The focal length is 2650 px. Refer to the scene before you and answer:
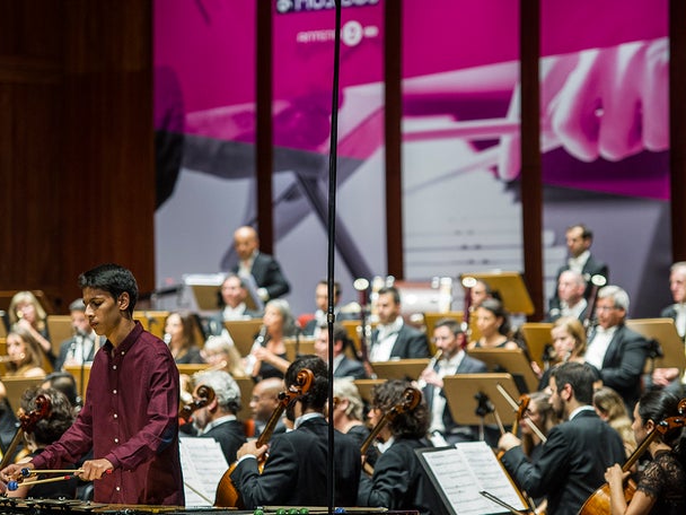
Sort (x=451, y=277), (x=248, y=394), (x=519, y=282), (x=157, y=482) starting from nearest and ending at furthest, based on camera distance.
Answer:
1. (x=157, y=482)
2. (x=248, y=394)
3. (x=519, y=282)
4. (x=451, y=277)

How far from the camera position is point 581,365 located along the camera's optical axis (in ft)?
38.5

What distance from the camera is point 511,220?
21.9 meters

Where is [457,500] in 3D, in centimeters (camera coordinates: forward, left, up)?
(991, -43, -91)

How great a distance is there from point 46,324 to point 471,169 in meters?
4.34

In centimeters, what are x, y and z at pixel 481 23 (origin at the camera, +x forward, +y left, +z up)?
(2225, -116, 196)

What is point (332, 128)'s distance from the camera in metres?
7.26

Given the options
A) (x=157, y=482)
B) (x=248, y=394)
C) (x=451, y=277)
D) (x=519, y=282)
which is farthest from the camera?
(x=451, y=277)

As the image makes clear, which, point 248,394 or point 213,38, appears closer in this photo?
point 248,394

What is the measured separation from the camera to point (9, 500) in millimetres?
7729

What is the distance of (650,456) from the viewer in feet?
31.6

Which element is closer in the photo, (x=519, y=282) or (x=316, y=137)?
(x=519, y=282)

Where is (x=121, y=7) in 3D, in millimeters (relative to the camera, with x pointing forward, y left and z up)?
(24015, 2006, 2261)

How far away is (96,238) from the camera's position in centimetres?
2393

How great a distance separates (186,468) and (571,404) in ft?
5.52

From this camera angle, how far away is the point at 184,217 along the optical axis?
24.0 metres

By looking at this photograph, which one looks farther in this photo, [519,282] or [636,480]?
[519,282]

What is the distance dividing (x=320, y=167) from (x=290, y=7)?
146cm

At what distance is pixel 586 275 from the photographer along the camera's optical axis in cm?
1826

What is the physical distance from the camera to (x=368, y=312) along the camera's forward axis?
1902 centimetres

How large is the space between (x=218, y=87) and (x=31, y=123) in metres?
1.72

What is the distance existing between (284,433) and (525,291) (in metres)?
8.51

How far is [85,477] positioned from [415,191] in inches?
596
